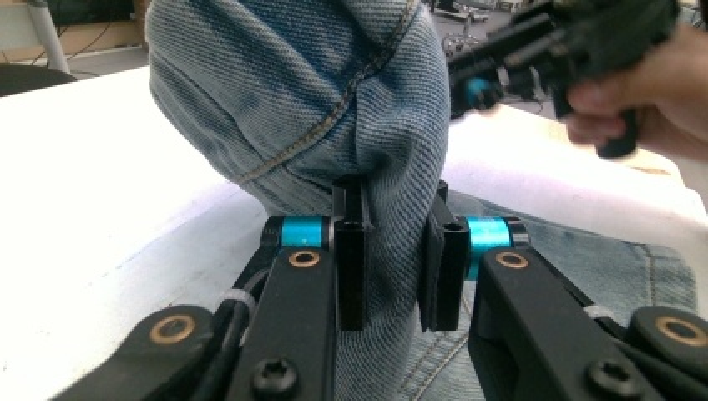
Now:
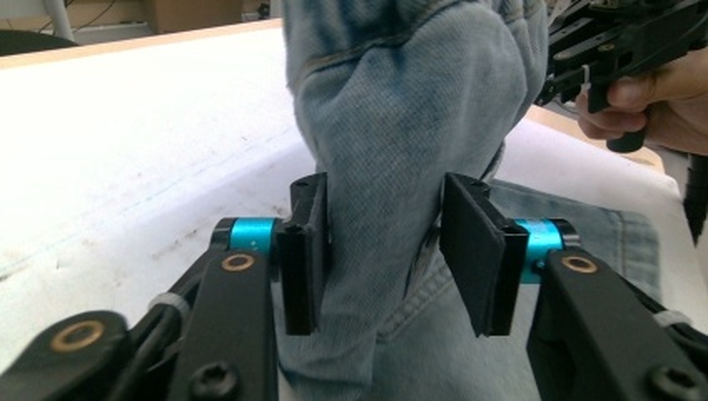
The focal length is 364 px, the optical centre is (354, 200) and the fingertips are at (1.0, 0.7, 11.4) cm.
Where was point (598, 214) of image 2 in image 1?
[621, 248]
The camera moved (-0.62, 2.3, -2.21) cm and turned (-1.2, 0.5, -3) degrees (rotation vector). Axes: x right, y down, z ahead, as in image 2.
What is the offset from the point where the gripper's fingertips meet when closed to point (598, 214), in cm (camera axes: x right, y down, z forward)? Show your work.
In image 1: (621, 248)
Lens distortion: small
With the camera's turn undone = (621, 248) rotated by (1.2, -0.5, 3) degrees = (613, 254)
Parallax in y = 254 - 214 = 40 px
Pixels from centre = 254 - 200 = 54 px
Depth = (focal length × move down - pixels from centre × move ahead) / parallax = (364 × 2.3 - 54 × (-2.21)) / 40 = (837.2 - (-119.34)) / 40 = 956.54 / 40 = 23.9 cm
Right of the camera ≈ 16.2 cm
Down from the camera ≈ 1.0 cm
Offset = (right, down, depth) - fingertips = (16.2, 1.0, 23.9) - (1.0, 0.7, 11.4) = (15.2, 0.3, 12.5) cm
Between the fingers? no
